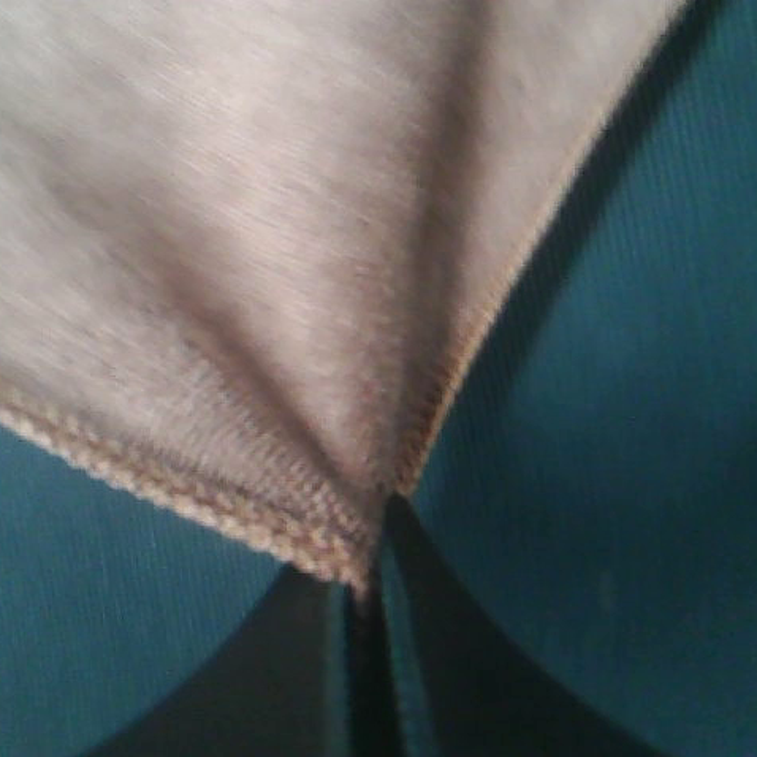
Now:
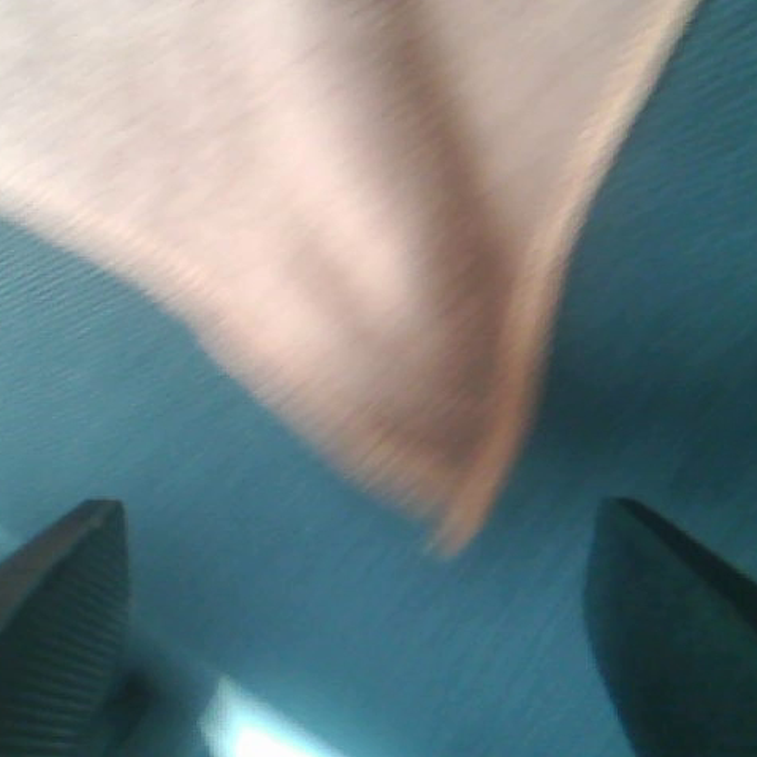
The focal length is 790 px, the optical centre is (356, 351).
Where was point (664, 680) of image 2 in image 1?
on the gripper
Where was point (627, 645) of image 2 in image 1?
on the gripper
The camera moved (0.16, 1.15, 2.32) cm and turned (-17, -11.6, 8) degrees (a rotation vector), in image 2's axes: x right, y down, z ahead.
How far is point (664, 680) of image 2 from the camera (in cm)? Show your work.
Match in image 1: it moves with the camera, so can't triangulate
Depth ≈ 9.4 cm
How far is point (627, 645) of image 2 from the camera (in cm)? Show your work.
Match in image 1: it moves with the camera, so can't triangulate
Depth ≈ 10.3 cm
